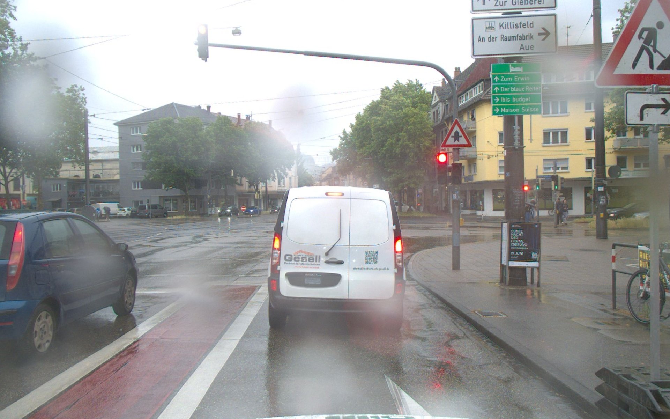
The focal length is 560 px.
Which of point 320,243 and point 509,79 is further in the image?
point 509,79

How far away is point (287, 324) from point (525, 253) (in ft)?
21.6

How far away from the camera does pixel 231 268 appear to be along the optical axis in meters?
6.71

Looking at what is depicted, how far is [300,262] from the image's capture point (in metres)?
6.83

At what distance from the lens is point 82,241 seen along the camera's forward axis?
22.0 feet

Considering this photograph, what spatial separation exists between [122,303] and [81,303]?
7.00 feet

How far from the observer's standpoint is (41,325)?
558 cm

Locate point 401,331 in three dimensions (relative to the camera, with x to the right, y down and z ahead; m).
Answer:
(0.73, 1.43, 6.76)

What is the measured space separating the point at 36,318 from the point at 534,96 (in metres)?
9.71

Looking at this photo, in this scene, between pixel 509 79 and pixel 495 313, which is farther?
pixel 509 79

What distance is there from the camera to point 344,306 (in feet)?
22.1

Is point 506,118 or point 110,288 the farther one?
point 506,118

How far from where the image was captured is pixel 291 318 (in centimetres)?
674

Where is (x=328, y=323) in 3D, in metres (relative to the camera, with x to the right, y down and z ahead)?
(-0.14, 1.33, 6.73)

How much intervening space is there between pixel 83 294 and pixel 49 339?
736 millimetres

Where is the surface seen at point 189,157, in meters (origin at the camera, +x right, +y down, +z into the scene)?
(-20.69, -6.33, 77.17)

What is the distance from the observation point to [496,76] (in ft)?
37.5

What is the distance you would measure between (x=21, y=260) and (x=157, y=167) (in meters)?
74.4

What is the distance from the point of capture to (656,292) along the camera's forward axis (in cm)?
750

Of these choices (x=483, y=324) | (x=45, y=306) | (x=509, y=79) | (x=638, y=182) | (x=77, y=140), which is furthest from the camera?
(x=77, y=140)

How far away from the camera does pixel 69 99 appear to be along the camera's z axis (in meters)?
71.6

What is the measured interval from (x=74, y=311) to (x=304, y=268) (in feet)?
8.38

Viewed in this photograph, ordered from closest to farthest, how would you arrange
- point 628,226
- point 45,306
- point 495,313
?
point 45,306, point 495,313, point 628,226
